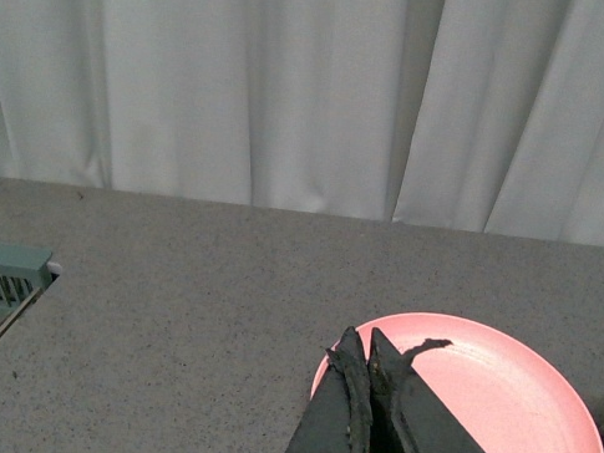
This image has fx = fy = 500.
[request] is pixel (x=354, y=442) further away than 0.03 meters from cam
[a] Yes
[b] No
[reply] a
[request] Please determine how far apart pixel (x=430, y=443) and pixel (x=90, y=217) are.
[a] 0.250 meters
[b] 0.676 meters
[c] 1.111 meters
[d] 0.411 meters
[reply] b
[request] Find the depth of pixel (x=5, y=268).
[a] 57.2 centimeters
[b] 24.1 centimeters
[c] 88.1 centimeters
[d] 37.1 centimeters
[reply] a
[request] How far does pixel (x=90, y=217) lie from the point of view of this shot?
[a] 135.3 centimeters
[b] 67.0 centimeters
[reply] b
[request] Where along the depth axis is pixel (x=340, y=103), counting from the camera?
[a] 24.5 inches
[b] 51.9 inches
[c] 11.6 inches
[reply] a
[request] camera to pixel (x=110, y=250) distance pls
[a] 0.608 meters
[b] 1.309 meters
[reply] a
